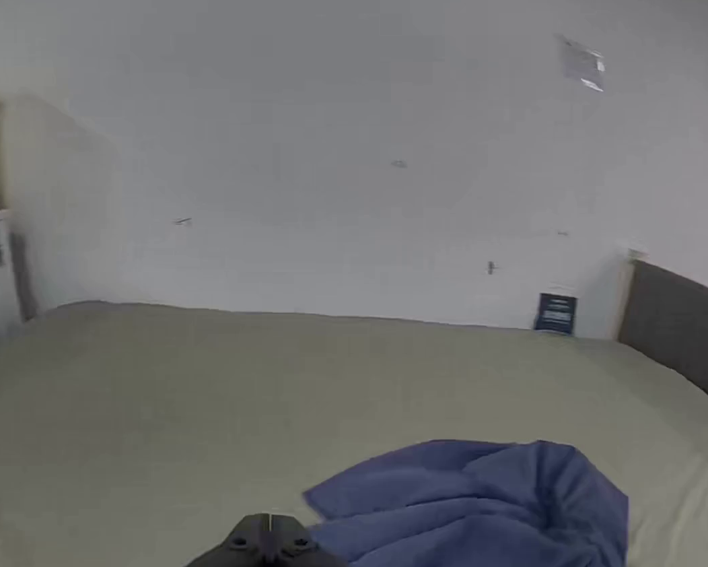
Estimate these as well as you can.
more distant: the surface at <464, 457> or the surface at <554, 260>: the surface at <554, 260>
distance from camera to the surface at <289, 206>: 112.0 centimetres
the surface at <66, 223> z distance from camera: 102.4 centimetres
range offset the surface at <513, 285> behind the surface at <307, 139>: 17.3 centimetres
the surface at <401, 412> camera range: 62.6 centimetres
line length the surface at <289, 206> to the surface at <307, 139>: 20.7 centimetres
